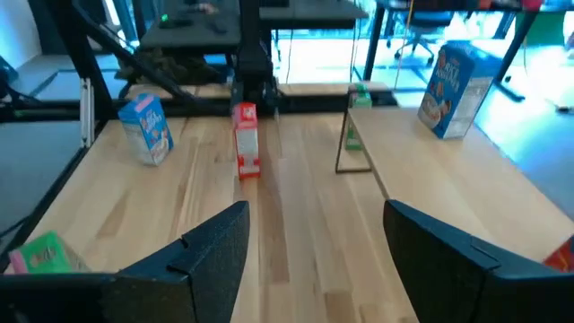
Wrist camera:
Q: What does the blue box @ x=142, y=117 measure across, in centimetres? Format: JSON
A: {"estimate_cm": 7.9}
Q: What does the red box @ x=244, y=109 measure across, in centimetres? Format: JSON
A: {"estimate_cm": 3.9}
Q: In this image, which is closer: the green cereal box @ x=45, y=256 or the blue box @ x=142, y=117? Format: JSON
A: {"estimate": "green cereal box"}
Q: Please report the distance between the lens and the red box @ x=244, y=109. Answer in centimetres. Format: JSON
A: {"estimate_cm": 52.7}
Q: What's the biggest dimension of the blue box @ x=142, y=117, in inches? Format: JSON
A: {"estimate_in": 5.3}
